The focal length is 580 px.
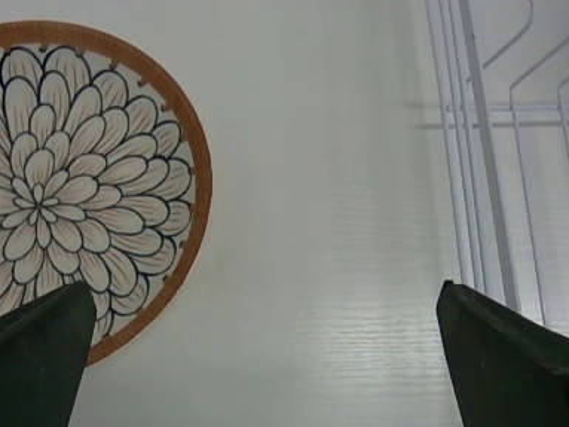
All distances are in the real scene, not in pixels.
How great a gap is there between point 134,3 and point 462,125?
22.8 centimetres

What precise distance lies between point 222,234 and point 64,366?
0.213 meters

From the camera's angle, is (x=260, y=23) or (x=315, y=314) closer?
(x=315, y=314)

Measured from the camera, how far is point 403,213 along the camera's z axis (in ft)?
1.158

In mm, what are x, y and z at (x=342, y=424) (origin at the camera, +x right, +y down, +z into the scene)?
(32, 116, 316)

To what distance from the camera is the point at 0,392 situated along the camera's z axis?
0.103 meters

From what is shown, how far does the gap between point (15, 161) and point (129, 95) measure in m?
0.077

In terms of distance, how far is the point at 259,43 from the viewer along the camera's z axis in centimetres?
38.1

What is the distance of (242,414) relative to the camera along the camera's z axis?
0.315 metres

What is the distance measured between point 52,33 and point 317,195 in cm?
18.1

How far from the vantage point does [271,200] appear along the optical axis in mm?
351

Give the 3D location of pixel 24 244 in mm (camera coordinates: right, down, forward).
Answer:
(-147, 18, 328)

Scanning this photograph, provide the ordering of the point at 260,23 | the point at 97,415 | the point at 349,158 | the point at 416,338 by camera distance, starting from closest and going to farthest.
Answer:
the point at 97,415 → the point at 416,338 → the point at 349,158 → the point at 260,23

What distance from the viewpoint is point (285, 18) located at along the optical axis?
388mm

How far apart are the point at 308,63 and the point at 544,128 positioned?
0.159 meters

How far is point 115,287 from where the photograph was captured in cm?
32.1

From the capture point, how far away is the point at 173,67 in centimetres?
37.2

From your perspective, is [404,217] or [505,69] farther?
[505,69]

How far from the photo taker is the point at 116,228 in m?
0.333

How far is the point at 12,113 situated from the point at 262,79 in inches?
5.98

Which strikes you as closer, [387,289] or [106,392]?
[106,392]

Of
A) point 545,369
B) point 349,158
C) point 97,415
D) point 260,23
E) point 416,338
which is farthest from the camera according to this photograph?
point 260,23

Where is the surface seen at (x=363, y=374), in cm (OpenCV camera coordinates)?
(4.4, 9.0, 32.4)
